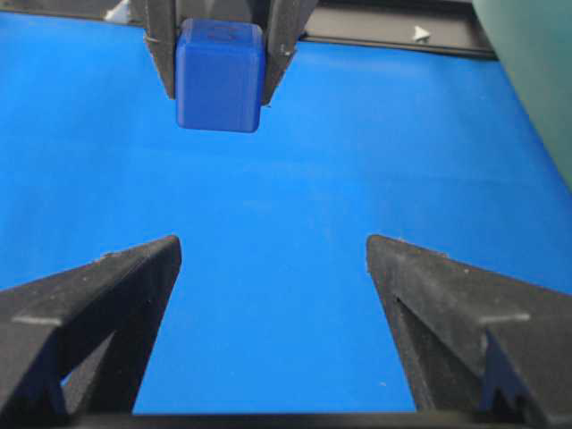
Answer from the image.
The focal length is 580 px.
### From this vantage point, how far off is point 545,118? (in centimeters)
Looks like 65.4 cm.

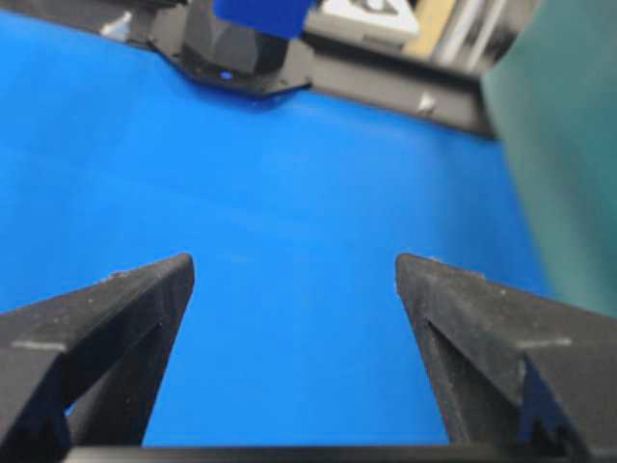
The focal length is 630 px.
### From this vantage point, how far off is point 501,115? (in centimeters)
Looks like 83.4 cm.

